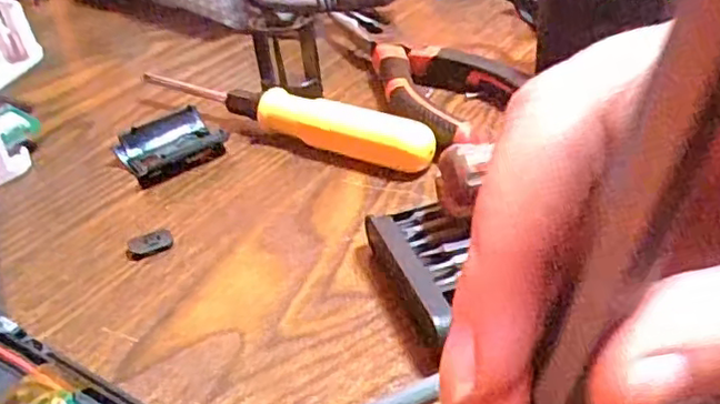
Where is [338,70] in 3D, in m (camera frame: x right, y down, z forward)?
(-0.011, -0.069, 0.381)

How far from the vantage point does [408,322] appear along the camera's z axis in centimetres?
23.5

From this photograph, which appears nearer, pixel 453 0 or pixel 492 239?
pixel 492 239

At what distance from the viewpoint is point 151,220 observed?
0.933ft

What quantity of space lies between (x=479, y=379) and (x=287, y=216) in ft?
0.627

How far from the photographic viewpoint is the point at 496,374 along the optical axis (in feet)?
0.314

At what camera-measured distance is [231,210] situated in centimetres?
28.4

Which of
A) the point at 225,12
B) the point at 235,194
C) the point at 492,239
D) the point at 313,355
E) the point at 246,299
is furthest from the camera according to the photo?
the point at 225,12

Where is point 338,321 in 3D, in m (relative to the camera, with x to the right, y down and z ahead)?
(-0.007, 0.039, 0.234)

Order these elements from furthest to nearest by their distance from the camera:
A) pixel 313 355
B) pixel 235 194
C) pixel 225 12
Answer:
1. pixel 225 12
2. pixel 235 194
3. pixel 313 355

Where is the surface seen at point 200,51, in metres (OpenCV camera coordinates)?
(-0.088, -0.083, 0.403)

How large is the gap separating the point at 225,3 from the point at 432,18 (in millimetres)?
123

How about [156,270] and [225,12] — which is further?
[225,12]

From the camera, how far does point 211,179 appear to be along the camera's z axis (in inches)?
12.00

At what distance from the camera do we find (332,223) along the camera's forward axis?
0.275 m

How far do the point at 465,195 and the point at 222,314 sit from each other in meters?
0.089

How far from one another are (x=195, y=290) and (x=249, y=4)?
0.225 metres

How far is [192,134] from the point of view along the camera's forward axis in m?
0.330

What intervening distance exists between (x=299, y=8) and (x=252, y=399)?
263 millimetres

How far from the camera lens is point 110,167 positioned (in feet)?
1.052

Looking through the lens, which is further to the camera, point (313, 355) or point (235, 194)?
point (235, 194)

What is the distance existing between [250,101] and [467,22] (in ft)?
0.520

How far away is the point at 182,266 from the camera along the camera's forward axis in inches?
10.28
